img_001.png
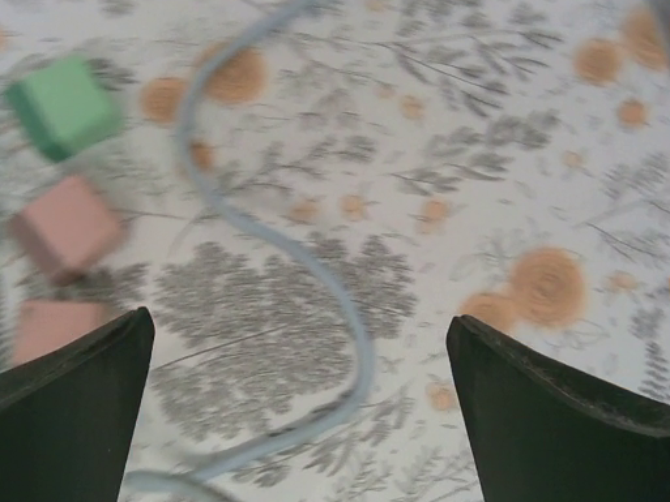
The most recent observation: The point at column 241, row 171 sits 290 mm from the camera.
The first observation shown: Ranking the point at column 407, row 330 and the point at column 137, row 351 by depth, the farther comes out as the point at column 407, row 330.
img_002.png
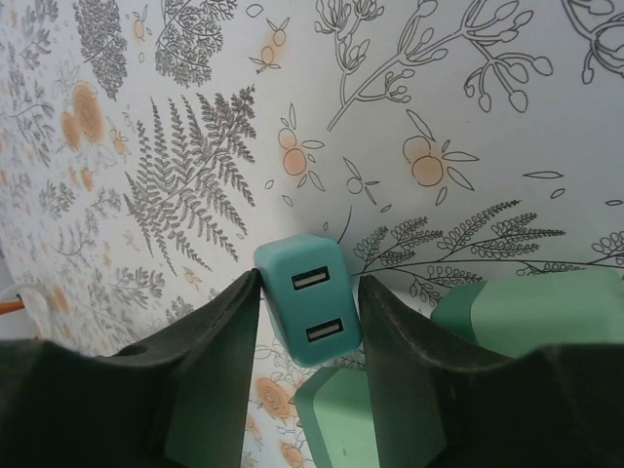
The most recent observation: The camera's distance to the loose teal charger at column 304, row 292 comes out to 134 mm.
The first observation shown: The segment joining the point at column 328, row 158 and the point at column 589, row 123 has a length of 161 mm.
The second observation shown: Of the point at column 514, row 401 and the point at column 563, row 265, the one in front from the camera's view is the point at column 514, row 401.
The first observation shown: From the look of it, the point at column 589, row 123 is 318 mm from the camera.
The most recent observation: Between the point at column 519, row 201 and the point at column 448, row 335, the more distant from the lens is the point at column 519, row 201.
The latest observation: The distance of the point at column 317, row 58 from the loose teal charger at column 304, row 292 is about 85 mm.
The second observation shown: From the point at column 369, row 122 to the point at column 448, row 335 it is 79 mm.
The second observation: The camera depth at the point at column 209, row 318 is 96 mm.
